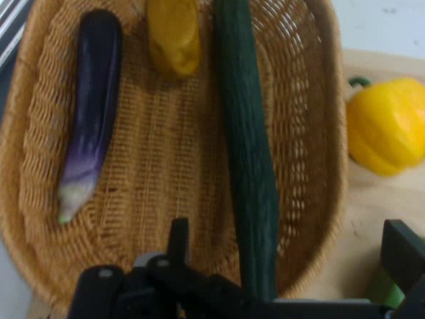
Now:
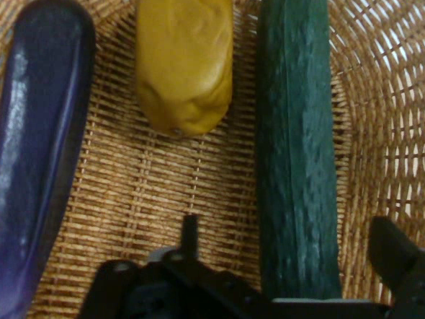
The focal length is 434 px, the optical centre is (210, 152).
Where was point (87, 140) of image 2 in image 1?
[121, 91]
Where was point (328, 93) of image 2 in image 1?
[252, 44]
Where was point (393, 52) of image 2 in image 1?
[289, 25]
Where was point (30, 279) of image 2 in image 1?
[101, 152]
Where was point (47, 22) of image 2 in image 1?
[97, 22]
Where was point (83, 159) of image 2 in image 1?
[120, 101]
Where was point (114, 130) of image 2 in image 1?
[136, 84]
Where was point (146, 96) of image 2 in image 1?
[155, 52]
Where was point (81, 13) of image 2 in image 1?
[114, 17]
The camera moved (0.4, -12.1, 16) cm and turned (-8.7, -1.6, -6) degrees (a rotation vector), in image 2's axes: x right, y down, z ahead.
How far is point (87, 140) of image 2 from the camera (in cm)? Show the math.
In image 1: (121, 91)
Lens distortion: small
Without the rotation = (121, 91) rotated by (8.7, 1.6, 6) degrees = (141, 14)
Disparity in y = 14 − 140 = -126 px
Pixels from centre = 14 − 152 = -138 px
Depth = (focal length × move down − pixels from centre × move ahead) / disparity = (434 × (-12.1) − (-138) × 16) / (-126) = (-5251.4 − (-2208)) / (-126) = -3043.4 / (-126) = 24.2 cm
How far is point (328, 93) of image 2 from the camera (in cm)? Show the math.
In image 1: (252, 44)
Lens distortion: small
Without the rotation = (252, 44) rotated by (8.7, 1.6, 6) degrees = (282, -24)
Disparity in y = -24 − 93 = -117 px
Pixels from centre = -24 − 152 = -176 px
Depth = (focal length × move down − pixels from centre × move ahead) / disparity = (434 × (-12.1) − (-176) × 16) / (-117) = (-5251.4 − (-2816)) / (-117) = -2435.4 / (-117) = 20.8 cm
